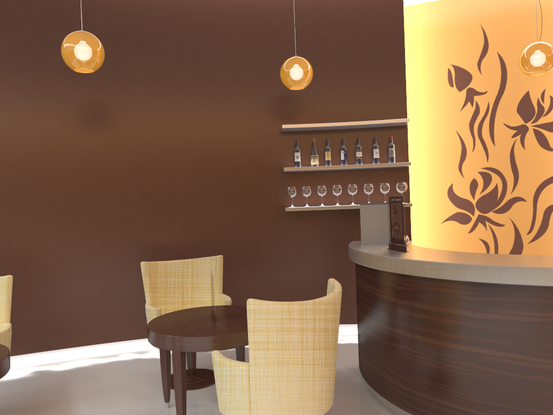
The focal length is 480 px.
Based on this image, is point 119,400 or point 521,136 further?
point 521,136

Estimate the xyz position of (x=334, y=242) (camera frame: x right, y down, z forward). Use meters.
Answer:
(0.64, 0.38, 5.26)

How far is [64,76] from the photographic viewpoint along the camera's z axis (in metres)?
4.76

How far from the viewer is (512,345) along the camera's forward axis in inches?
103

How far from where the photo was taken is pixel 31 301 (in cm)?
466

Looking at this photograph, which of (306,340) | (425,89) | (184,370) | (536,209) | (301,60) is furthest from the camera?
(425,89)

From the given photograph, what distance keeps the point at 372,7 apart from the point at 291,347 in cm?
409

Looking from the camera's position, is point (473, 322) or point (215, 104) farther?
point (215, 104)

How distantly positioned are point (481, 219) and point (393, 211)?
2.62 metres

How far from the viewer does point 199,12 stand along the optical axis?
5122 mm

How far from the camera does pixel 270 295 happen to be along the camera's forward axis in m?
5.26

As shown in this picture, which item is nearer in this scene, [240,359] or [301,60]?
[240,359]

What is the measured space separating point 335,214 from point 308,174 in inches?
21.0

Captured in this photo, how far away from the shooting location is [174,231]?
5086 mm

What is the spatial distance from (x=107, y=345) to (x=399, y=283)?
3.31 meters

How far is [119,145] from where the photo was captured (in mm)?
4933

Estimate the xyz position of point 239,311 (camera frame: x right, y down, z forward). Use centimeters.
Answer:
(-28, 78, 357)

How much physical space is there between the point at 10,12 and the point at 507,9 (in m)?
5.26

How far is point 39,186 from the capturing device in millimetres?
4682

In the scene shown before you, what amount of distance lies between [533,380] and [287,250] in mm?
3009

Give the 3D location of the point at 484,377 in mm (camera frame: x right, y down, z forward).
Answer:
(1174, 960, 2708)

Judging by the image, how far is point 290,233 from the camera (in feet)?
17.3

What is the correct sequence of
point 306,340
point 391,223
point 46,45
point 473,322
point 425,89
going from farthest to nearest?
point 425,89
point 46,45
point 391,223
point 473,322
point 306,340
